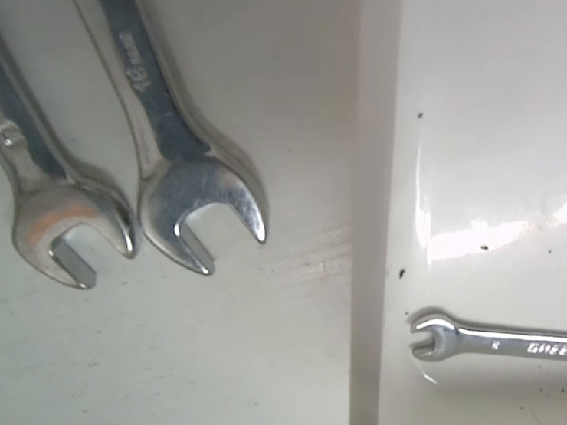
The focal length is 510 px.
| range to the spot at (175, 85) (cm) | 14.8 |
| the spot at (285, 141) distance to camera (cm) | 14.8 |
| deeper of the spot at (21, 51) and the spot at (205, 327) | spot at (205, 327) |
